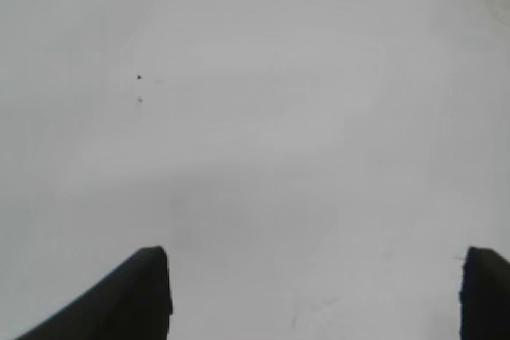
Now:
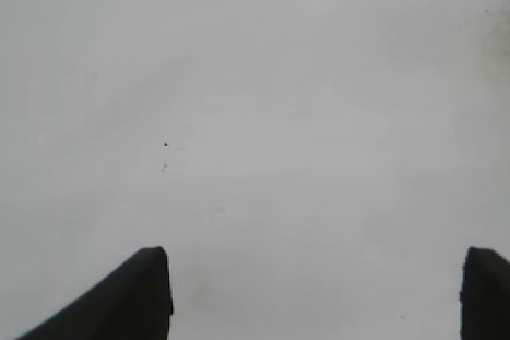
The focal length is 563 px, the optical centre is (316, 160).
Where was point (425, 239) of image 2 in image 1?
[416, 178]
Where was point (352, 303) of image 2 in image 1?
[343, 245]
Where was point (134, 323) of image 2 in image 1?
on the gripper
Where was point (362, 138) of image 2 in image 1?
[350, 69]
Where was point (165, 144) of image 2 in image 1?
[141, 80]
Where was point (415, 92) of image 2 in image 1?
[406, 17]
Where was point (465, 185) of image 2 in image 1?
[458, 119]
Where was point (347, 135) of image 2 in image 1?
[335, 66]
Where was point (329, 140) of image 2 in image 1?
[315, 72]
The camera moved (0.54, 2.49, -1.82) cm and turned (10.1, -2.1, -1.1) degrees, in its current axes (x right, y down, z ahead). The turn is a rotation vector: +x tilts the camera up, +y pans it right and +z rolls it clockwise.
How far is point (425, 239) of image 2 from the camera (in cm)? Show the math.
Match in image 1: (416, 178)
Lens distortion: small
Without the rotation = (416, 178) rotated by (-10.1, 2.1, 1.1) degrees = (439, 282)
Parallax in y = 282 − 239 = 43 px
Pixels from centre = 282 − 160 = 122 px
Depth = (focal length × move down − pixels from centre × move ahead) ÷ parallax = (563 × 2.49 − 122 × (-1.82)) ÷ 43 = (1401.87 − (-222.04)) ÷ 43 = 1623.91 ÷ 43 = 37.8 cm
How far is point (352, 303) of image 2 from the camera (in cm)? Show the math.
Match in image 1: (343, 245)
Lens distortion: small
Without the rotation = (343, 245) rotated by (-10.1, 2.1, 1.1) degrees = (363, 352)
Parallax in y = 352 − 303 = 49 px
Pixels from centre = 352 − 160 = 192 px
Depth = (focal length × move down − pixels from centre × move ahead) ÷ parallax = (563 × 2.49 − 192 × (-1.82)) ÷ 49 = (1401.87 − (-349.44)) ÷ 49 = 1751.31 ÷ 49 = 35.7 cm
